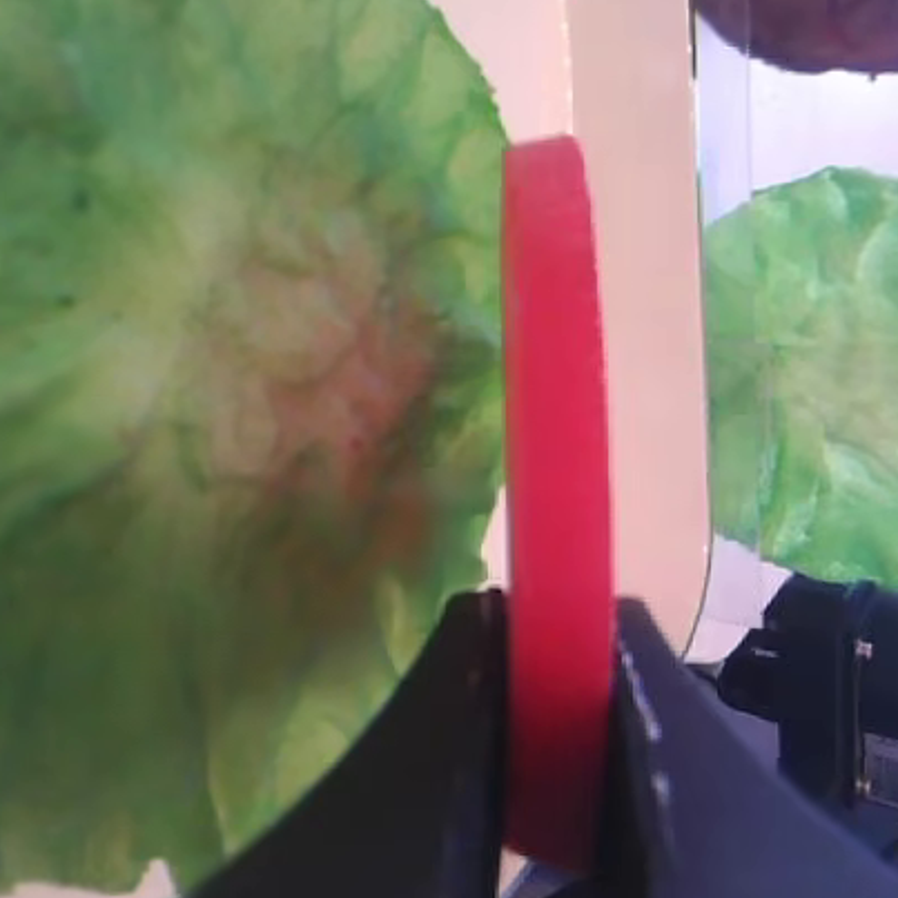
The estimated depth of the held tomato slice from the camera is 9.5 centimetres.
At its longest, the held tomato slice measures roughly 7.1 centimetres.
